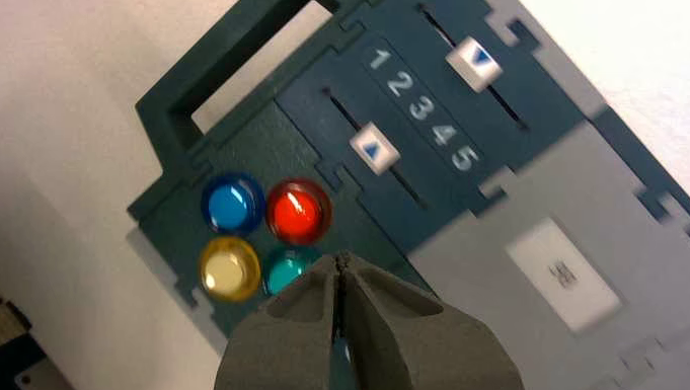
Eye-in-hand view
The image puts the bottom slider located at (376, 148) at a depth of 19.8 centimetres.
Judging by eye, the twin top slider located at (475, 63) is 18.4 centimetres from the camera.
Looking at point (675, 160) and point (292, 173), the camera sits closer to point (292, 173).
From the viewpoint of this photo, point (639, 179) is 19.6 centimetres away.
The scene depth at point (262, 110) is 20.9 centimetres.
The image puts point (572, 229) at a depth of 20.1 centimetres.
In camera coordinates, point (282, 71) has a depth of 20.6 centimetres.
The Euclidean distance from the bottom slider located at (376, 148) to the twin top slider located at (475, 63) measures 5.5 centimetres.
